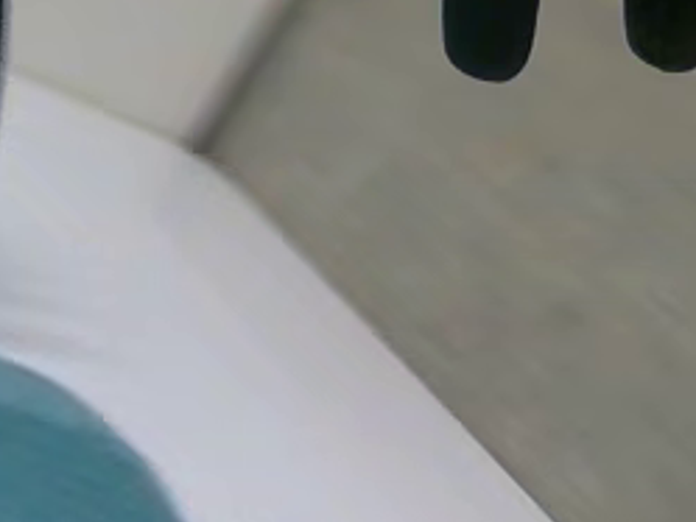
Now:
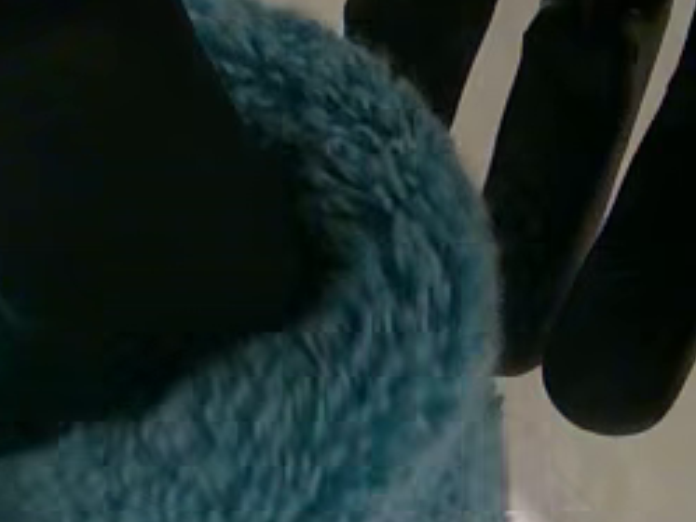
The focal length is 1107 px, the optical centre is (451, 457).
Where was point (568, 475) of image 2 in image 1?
out of view
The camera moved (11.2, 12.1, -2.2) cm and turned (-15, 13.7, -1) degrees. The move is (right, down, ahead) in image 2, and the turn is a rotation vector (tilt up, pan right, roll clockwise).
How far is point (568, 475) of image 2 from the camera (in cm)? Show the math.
Same point in image 1: out of view, so can't triangulate
Depth: about 63.5 cm
